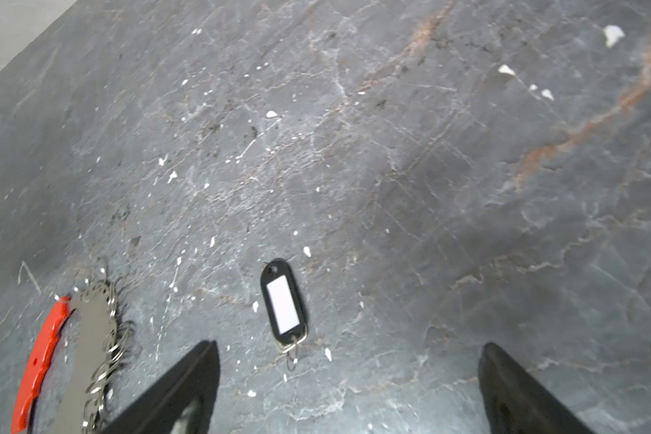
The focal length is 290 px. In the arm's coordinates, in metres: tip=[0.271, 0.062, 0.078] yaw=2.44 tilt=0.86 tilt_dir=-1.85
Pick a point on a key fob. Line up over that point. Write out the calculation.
Key fob: pixel (283, 302)
Spot straight below the gripper: (406, 329)
Error right in the image ≈ -0.077 m
Error up in the image ≈ 0.010 m
Image right, in the arm's axes = (cos(yaw), sin(yaw)) = (cos(2.44), sin(2.44)) = (-0.764, 0.645)
Image up, in the arm's axes = (-sin(yaw), cos(yaw)) = (-0.645, -0.764)
Move = error right × image right + error up × image up = -0.077 × (-0.764, 0.645) + 0.010 × (-0.645, -0.764) = (0.052, -0.057) m
New position = tip + move = (0.271, 0.062) + (0.052, -0.057) = (0.323, 0.005) m
Length of the move = √(0.052² + (-0.057)²) = 0.077 m
Lined up before moving (within 0.02 m)? 0.077 ≥ 0.02, so no
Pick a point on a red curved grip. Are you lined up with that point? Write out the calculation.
Red curved grip: pixel (50, 333)
Spot straight below the gripper: (406, 329)
Error right in the image ≈ -0.346 m
Error up in the image ≈ -0.025 m
Image right, in the arm's axes = (cos(yaw), sin(yaw)) = (cos(2.44), sin(2.44)) = (-0.764, 0.645)
Image up, in the arm's axes = (-sin(yaw), cos(yaw)) = (-0.645, -0.764)
Move = error right × image right + error up × image up = -0.346 × (-0.764, 0.645) + (-0.025) × (-0.645, -0.764) = (0.280, -0.204) m
New position = tip + move = (0.271, 0.062) + (0.280, -0.204) = (0.551, -0.142) m
Length of the move = √(0.280² + (-0.204)²) = 0.346 m
Lined up (within 0.02 m)? 0.346 ≥ 0.02, so no
